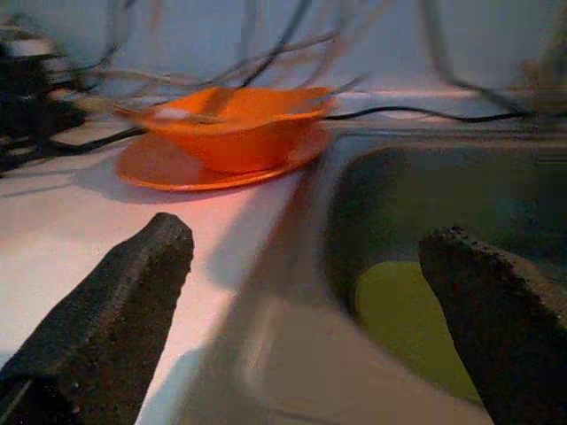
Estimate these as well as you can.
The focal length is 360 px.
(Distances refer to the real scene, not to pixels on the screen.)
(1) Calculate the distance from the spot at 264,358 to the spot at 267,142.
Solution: 17.0 cm
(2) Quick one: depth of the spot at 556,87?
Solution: 35.7 cm
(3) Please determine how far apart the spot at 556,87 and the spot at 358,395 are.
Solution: 38.7 cm
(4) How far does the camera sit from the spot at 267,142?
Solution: 27.4 cm
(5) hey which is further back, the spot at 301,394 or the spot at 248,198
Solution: the spot at 248,198
